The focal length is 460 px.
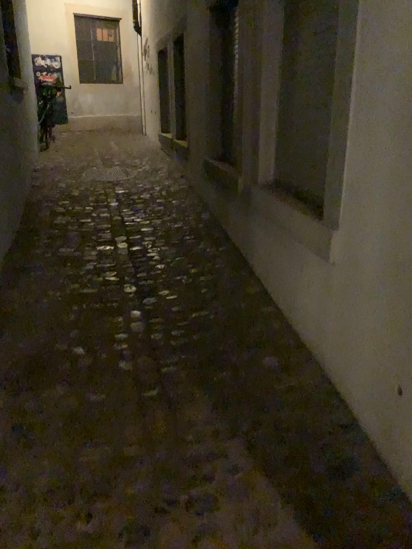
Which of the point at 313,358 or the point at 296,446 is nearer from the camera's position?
the point at 296,446

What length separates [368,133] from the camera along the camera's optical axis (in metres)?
1.54

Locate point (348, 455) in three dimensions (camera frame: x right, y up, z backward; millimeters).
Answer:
(500, -634, -1639)

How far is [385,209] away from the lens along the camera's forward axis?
57.6 inches

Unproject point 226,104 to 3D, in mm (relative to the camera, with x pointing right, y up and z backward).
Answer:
(165, 1398, -3807)

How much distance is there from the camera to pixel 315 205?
87.1 inches

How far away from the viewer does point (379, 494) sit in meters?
1.49

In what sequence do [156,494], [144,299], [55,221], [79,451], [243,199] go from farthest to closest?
[55,221] > [243,199] > [144,299] > [79,451] > [156,494]

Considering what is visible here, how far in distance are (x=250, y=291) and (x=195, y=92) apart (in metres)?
2.22

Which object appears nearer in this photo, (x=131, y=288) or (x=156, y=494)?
(x=156, y=494)

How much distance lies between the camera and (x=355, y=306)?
5.66 ft

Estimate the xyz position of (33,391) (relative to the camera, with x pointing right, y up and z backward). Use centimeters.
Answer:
(-72, -49, -194)

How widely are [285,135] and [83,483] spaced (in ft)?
6.44

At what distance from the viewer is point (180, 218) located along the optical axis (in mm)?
4059

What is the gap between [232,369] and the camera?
6.88 feet

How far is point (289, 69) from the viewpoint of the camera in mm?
2423

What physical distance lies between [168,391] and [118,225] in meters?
2.22

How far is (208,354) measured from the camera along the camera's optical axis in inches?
87.3

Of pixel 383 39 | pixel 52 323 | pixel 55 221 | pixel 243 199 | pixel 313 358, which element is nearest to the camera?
pixel 383 39

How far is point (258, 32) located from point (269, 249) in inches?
49.3

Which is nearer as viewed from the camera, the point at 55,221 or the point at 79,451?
the point at 79,451

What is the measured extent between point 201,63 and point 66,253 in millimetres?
2041

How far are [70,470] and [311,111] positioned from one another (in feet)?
5.99
